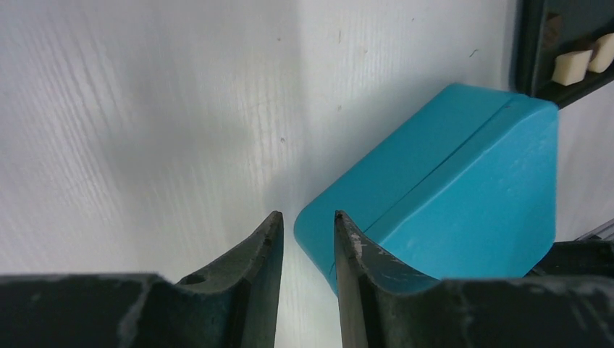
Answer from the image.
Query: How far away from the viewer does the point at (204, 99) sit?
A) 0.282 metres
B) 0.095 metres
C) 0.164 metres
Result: C
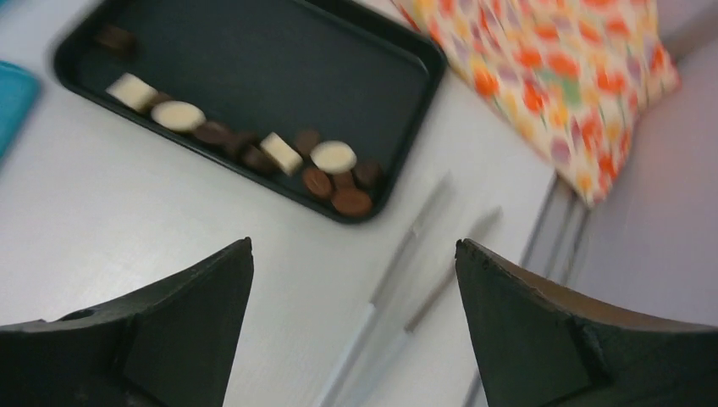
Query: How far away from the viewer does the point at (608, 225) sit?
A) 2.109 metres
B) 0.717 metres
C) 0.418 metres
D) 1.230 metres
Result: C
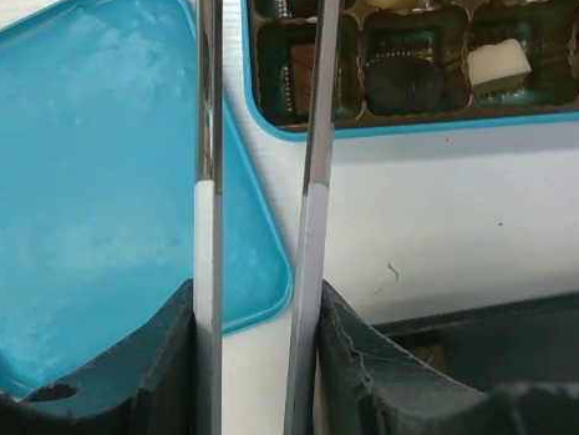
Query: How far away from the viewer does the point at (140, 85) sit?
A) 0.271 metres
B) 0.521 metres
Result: A
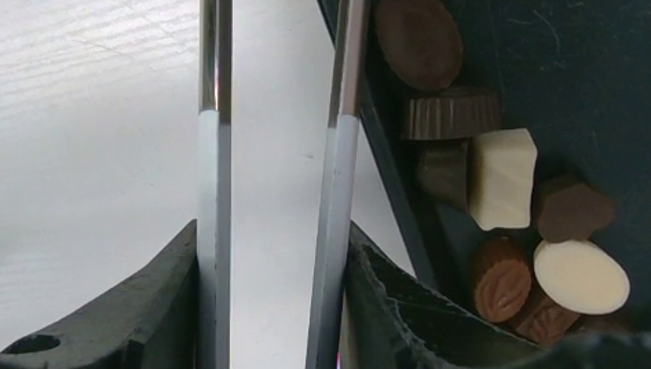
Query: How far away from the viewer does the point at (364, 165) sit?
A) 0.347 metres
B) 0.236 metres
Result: B
